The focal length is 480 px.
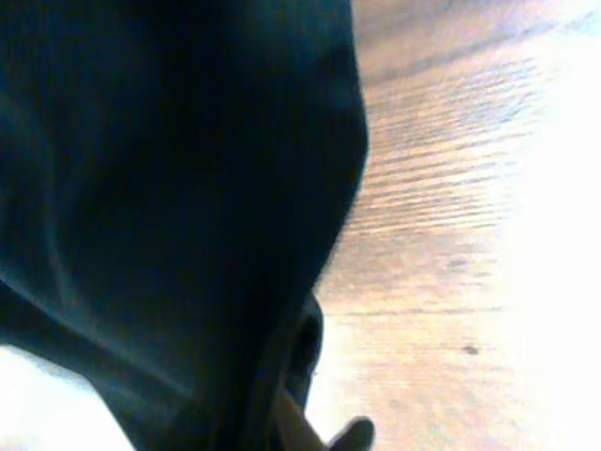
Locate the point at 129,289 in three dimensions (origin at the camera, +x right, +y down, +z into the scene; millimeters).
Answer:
(-58, 22, 155)

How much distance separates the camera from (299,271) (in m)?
0.142

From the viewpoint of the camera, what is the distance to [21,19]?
111 millimetres

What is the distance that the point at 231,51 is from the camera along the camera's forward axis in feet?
0.356

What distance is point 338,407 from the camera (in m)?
0.194

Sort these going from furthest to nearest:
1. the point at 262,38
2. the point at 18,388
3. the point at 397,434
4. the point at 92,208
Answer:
the point at 18,388 → the point at 397,434 → the point at 92,208 → the point at 262,38

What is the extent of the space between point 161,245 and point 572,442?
15.4 centimetres

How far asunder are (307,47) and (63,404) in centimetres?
23.5

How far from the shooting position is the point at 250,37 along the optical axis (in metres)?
0.106

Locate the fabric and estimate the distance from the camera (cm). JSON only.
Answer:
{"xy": [70, 142], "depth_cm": 13.2}

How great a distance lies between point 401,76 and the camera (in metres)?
0.109

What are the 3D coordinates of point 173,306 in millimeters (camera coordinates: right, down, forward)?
(-43, 27, 154)

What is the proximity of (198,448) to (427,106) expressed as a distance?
0.087 m

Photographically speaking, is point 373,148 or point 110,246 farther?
point 110,246

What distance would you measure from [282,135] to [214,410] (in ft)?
0.227

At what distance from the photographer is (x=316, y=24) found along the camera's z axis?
0.102 metres

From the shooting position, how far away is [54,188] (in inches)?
5.67

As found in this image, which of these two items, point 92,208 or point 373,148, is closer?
point 373,148
